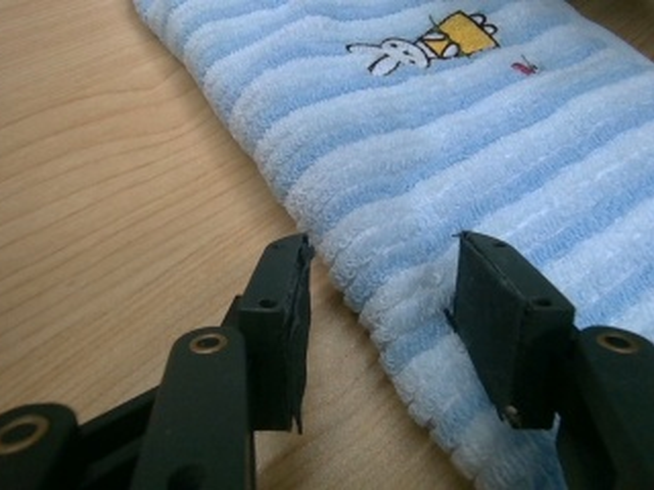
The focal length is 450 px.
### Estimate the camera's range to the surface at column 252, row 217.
13.5 centimetres

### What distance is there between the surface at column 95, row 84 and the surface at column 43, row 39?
3.9 centimetres

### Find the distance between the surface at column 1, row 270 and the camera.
12.6 centimetres

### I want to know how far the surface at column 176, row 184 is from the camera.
14.2 centimetres

